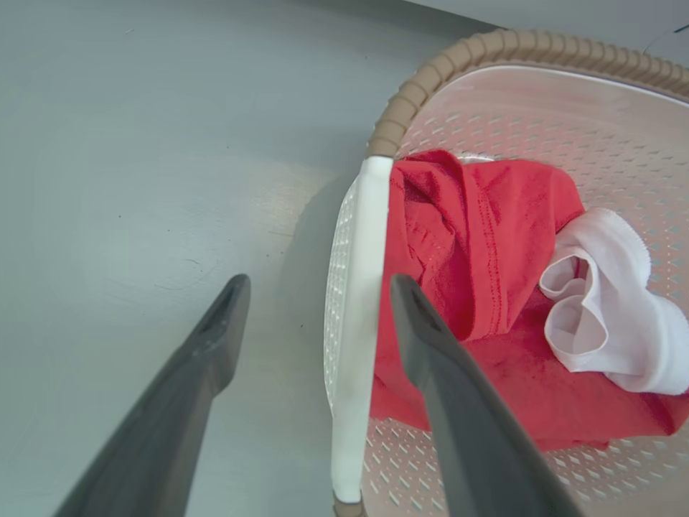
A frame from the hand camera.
The horizontal direction the red cloth at (479, 214) must move in the image to reach the white cloth at (616, 329) is right.
The basket at (565, 101) reaches the white cloth at (616, 329) after moving, by the camera's directions, 5.5 cm to the right, 11.7 cm down and 3.4 cm forward.
In image terms, the vertical direction the red cloth at (479, 214) must move to reach the basket at (565, 101) is up.
